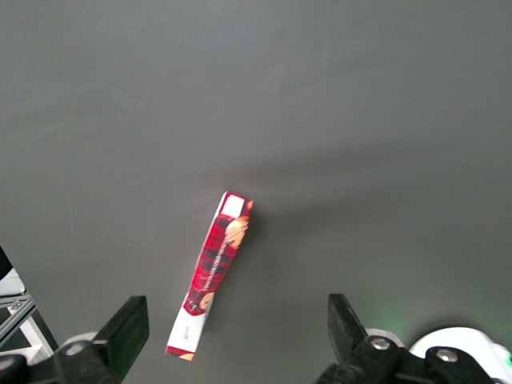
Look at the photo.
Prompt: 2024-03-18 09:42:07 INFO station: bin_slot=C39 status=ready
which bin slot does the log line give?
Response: the bin slot in the log is C39.

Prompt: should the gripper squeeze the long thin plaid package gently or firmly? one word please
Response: gently

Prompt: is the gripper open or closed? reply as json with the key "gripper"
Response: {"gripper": "open"}

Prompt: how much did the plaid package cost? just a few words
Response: can't tell from the photo

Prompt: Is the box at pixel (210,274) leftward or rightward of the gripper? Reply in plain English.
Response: The answer is left.

